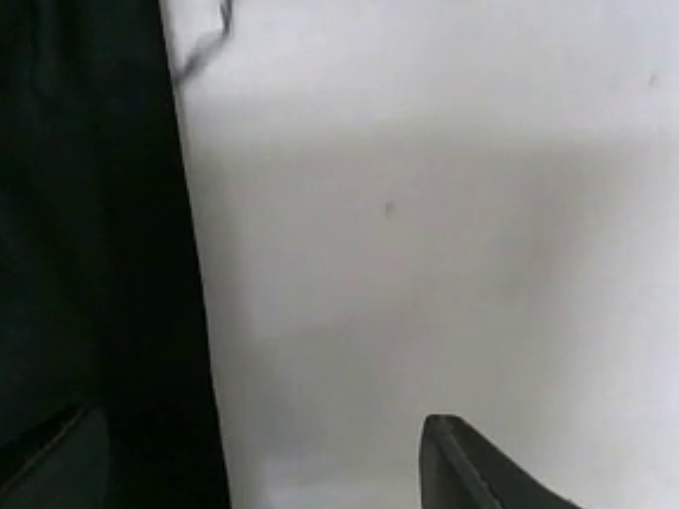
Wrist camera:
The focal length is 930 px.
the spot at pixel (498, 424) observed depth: 6.8 inches.
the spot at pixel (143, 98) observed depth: 5.2 inches.
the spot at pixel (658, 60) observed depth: 5.3 inches.
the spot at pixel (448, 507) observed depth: 4.9 inches.
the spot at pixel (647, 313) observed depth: 6.3 inches.
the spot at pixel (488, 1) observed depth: 5.1 inches.
